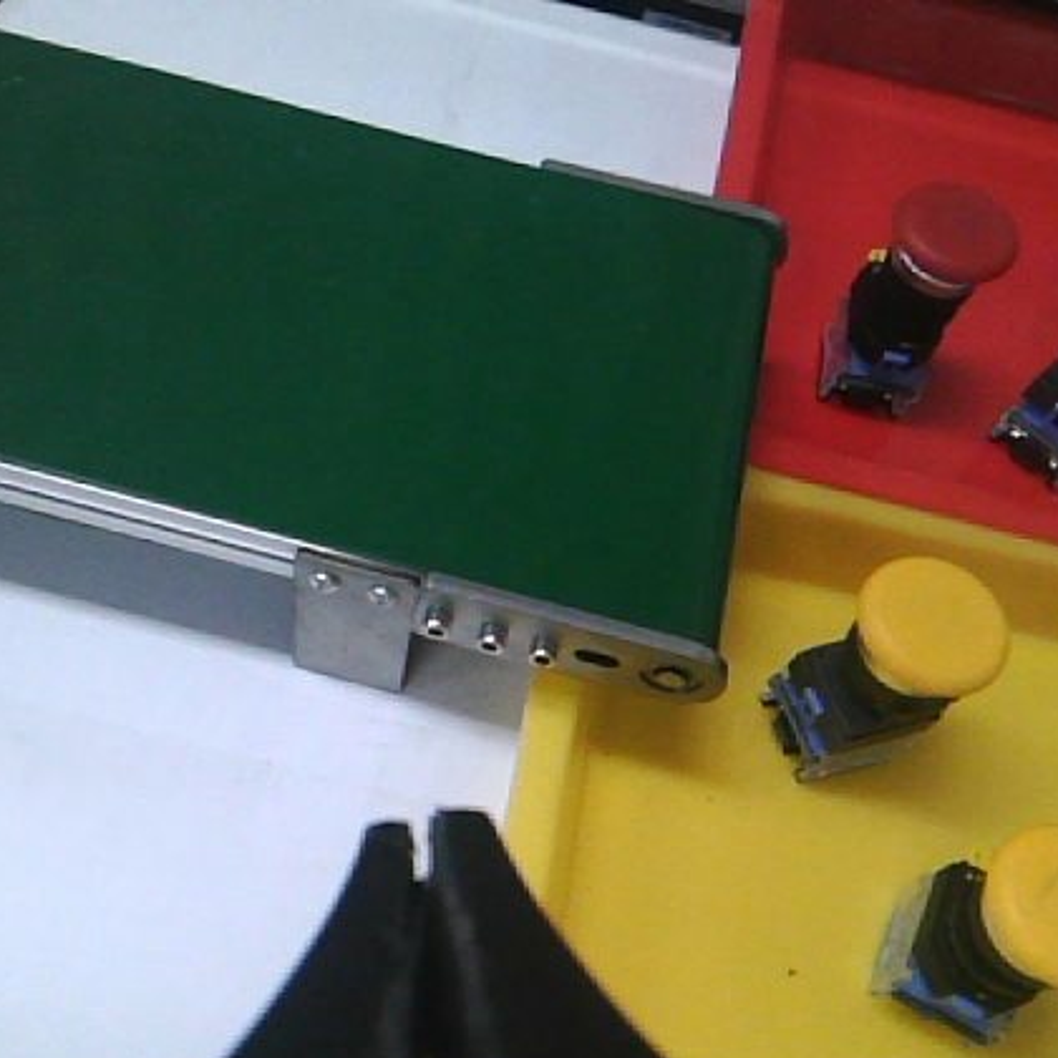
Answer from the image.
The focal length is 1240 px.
After flipping this image so top swaps with bottom, is the yellow tray at (726, 893) on the right or left? Right.
Suppose you stand behind the camera facing the same way. Which shoulder, left or right, is the red cap at (950, 227) closer to? Right.
Which of the image's two halves, right or left, should you print if you want the red cap at (950, 227) out of the print? Left.
